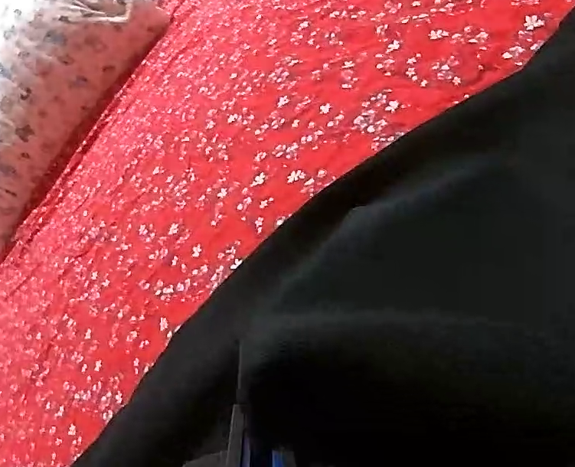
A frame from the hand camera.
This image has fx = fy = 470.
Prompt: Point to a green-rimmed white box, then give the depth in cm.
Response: I don't see the green-rimmed white box anywhere in the frame.

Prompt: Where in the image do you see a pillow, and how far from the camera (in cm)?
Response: (32, 84), 86 centimetres

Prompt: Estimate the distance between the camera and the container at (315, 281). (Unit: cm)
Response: I can't tell, because I don't see any container.

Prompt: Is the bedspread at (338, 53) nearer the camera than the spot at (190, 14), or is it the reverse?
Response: The bedspread at (338, 53) is closer to the camera.

